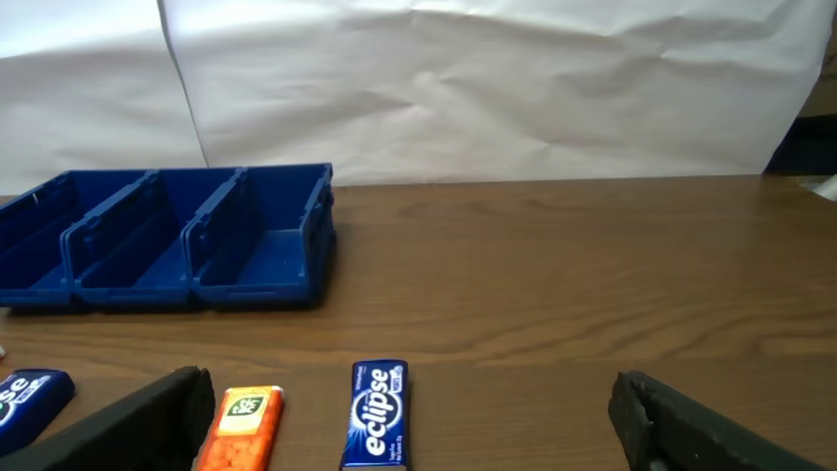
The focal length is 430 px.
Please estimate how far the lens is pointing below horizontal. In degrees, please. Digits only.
30
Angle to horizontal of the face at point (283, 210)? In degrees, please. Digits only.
90
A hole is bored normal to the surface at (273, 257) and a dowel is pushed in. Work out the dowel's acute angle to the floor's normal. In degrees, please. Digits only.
1
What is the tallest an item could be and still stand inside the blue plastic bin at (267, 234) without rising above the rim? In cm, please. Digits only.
8
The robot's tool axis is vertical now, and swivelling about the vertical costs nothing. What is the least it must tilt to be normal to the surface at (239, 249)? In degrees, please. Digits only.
87
